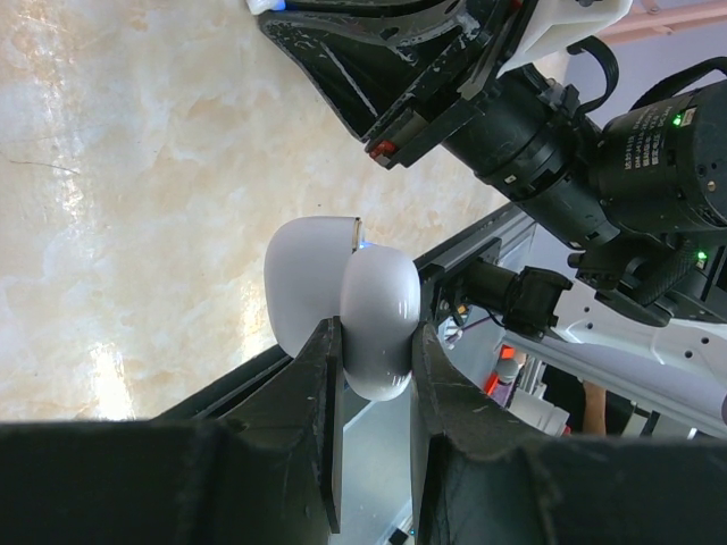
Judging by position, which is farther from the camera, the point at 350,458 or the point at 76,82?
the point at 350,458

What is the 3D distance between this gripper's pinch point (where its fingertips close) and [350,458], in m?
0.465

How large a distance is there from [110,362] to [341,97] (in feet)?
0.608

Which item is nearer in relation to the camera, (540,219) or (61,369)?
(61,369)

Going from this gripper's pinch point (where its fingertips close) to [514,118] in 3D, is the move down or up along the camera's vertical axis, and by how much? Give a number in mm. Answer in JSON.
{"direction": "up", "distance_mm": 91}

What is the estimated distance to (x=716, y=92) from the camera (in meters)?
0.171

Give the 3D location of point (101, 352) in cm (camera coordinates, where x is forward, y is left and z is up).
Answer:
(25.3, 13.4, -4.1)

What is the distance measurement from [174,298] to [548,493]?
0.270 m

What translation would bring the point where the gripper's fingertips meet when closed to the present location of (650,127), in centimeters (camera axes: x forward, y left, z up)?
(4.1, -11.0, 7.7)

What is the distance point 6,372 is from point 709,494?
26.1cm

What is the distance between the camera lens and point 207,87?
0.814ft

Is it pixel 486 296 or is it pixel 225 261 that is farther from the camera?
pixel 486 296

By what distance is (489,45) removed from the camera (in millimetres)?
192

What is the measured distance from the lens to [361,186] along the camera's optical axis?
15.57 inches

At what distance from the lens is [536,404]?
1.193m

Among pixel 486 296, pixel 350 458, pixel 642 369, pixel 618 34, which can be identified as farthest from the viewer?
pixel 642 369

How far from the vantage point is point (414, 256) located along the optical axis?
1.733ft

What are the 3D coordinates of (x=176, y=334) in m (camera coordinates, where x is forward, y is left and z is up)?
(0.291, 0.110, -0.036)

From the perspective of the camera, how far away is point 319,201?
14.11 inches

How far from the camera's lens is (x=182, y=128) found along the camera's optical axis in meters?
0.245

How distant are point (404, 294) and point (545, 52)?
0.123 metres

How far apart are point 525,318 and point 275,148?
1.357 ft

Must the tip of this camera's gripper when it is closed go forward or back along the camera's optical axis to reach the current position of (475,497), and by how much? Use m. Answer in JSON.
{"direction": "back", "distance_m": 0.097}

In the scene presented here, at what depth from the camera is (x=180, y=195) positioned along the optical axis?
258mm

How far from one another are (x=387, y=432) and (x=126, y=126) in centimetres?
52.2

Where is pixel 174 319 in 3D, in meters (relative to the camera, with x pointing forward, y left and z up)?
(0.285, 0.109, -0.027)

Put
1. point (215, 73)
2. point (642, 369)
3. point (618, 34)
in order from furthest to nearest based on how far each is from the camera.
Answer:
point (642, 369) → point (618, 34) → point (215, 73)
